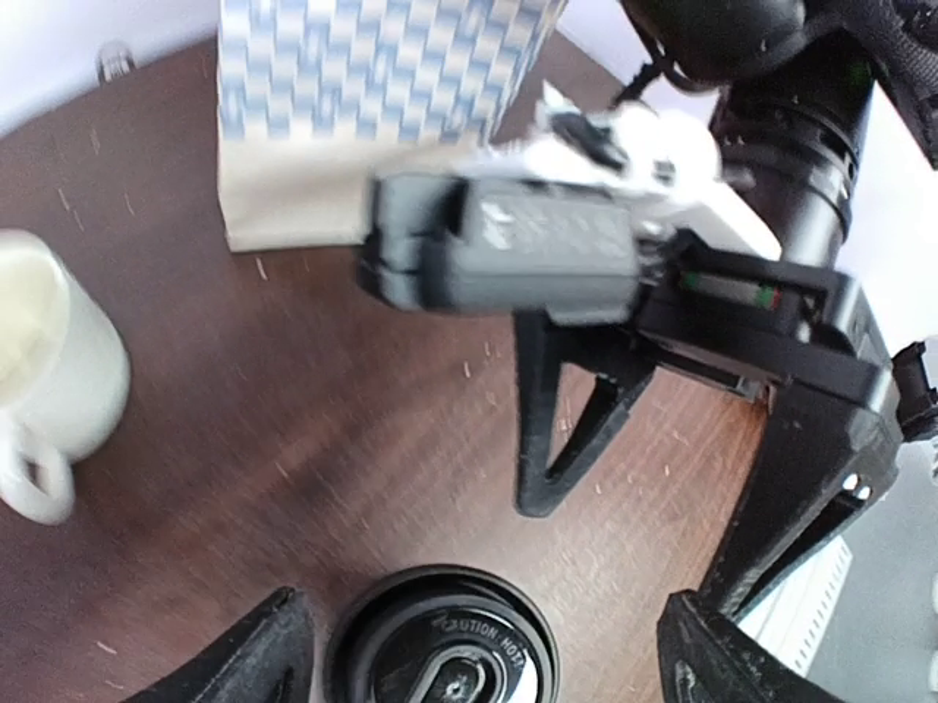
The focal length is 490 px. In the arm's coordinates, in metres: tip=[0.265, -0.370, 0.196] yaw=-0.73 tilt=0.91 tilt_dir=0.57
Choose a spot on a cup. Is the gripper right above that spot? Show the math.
Cup: at (63, 358)
Where the gripper would land: (424, 605)
Error right in the image: about -0.168 m
Error up in the image: about 0.083 m
Image right, in the arm's axes = (cos(yaw), sin(yaw)) = (cos(-0.73), sin(-0.73)) = (0.745, -0.667)
Image up, in the arm's axes = (-sin(yaw), cos(yaw)) = (0.667, 0.745)
Move = error right * image right + error up * image up = -0.168 * (0.745, -0.667) + 0.083 * (0.667, 0.745) = (-0.070, 0.174) m
New position = tip + move = (0.265, -0.370) + (-0.070, 0.174) = (0.195, -0.196) m
Length of the move = sqrt((-0.070)^2 + 0.174^2) = 0.188 m
Lined up (within 0.02 m)? 0.188 >= 0.02, so no
